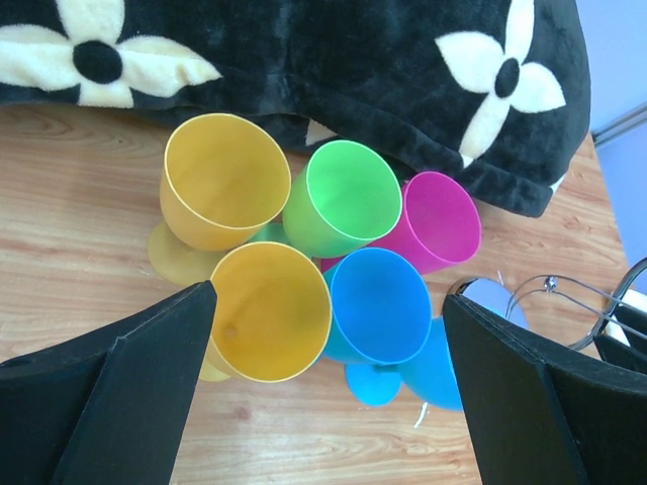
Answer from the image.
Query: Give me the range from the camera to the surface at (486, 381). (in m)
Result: 0.106 meters.
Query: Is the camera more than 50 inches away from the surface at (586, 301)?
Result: No.
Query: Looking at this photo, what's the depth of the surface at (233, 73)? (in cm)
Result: 31.6 centimeters.
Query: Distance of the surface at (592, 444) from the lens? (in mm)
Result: 64 millimeters.
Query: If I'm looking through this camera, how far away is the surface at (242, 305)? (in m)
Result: 0.324 meters.
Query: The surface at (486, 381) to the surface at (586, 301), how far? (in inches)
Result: 27.4 inches.
